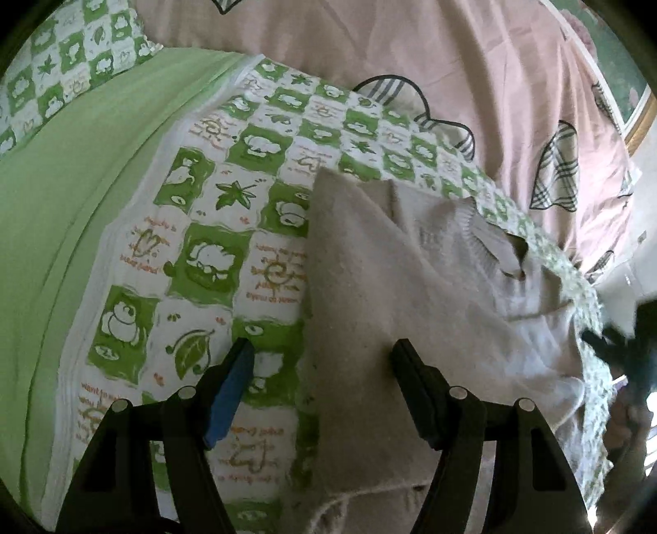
Find the depth of the spot at pixel x=318, y=466. I need it in m. A rough figure will do. Number only. 0.10
i need the depth for the spot at pixel x=377, y=385
I need it in m. A rough figure will do. Number only. 0.11
So how far is the spot at pixel x=411, y=426 from the spot at pixel x=318, y=466, in m? A rough figure will do. Number only. 0.05
The spot at pixel x=127, y=240 nearer to the lens than the spot at pixel x=360, y=473? no
Depth of the spot at pixel x=411, y=426 from the viewer, in m? A rough figure will do. Number only. 0.10
